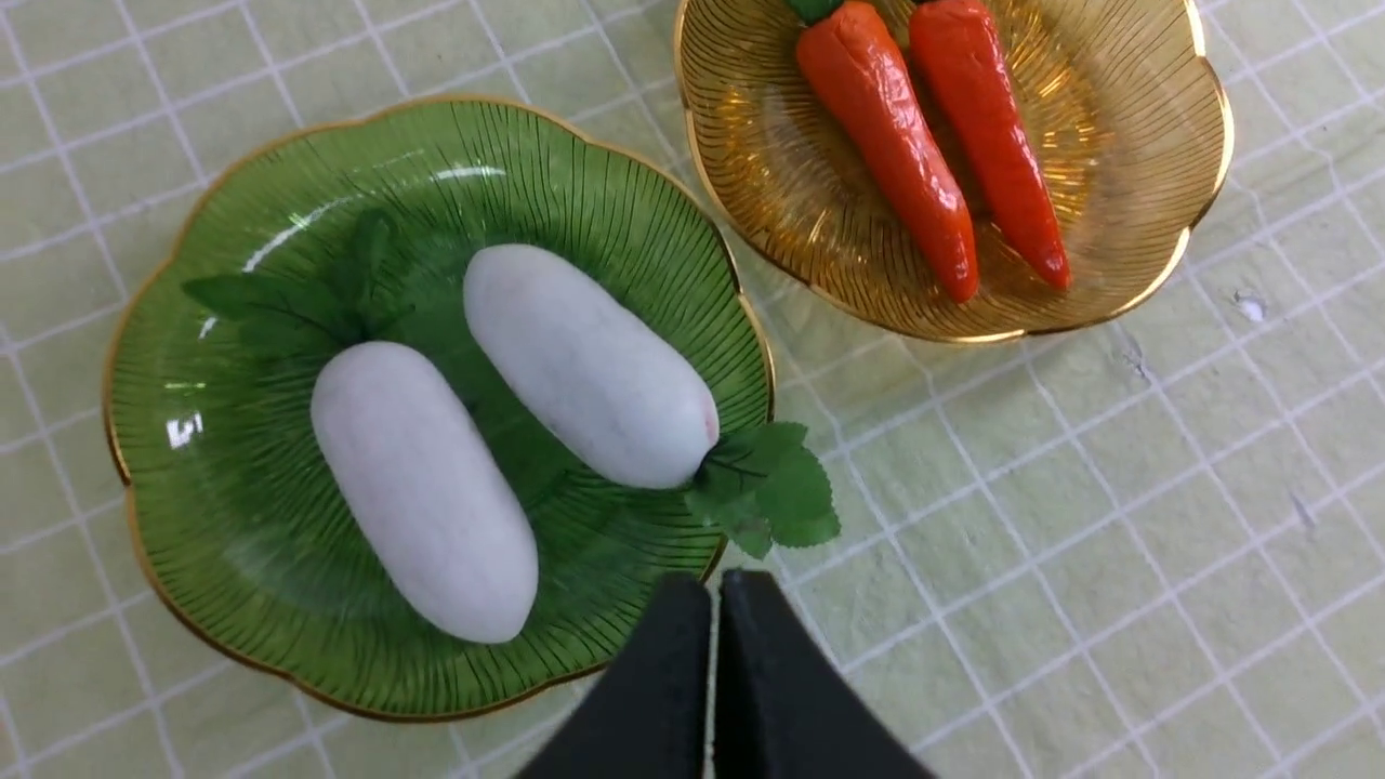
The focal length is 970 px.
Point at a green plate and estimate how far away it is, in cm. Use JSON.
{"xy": [478, 171], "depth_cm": 41.7}
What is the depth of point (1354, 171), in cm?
49.1
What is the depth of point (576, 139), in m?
0.412
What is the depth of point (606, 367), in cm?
36.5
